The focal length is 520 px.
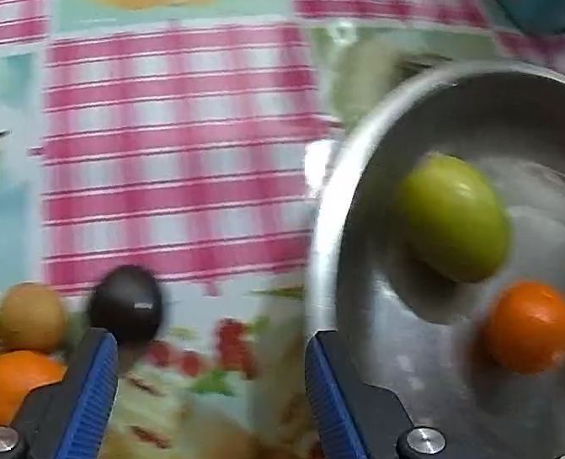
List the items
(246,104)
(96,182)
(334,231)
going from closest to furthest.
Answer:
(334,231), (96,182), (246,104)

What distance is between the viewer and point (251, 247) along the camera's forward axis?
199 millimetres

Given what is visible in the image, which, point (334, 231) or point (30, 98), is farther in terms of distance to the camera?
point (30, 98)

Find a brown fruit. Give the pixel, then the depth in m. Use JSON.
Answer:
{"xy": [29, 317], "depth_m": 0.153}

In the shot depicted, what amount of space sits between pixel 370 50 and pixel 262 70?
0.192 feet

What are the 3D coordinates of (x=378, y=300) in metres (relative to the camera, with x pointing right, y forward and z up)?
(0.038, 0.198, -0.027)

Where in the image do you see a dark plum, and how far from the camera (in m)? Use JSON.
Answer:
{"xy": [124, 303], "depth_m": 0.160}

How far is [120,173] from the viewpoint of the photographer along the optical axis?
0.654ft

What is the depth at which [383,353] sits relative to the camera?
0.19 metres

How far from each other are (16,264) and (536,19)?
31.1 centimetres

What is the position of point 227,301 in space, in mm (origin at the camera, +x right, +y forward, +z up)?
(-20, 190, -27)

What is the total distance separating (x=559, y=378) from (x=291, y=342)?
0.414ft

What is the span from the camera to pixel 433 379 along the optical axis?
19.3 centimetres

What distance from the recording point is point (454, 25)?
269 millimetres

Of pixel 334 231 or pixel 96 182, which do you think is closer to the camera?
pixel 334 231

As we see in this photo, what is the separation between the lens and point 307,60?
0.24 meters

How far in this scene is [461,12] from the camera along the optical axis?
276 millimetres

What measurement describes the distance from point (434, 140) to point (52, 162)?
163 mm

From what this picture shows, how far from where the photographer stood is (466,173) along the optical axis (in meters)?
0.19
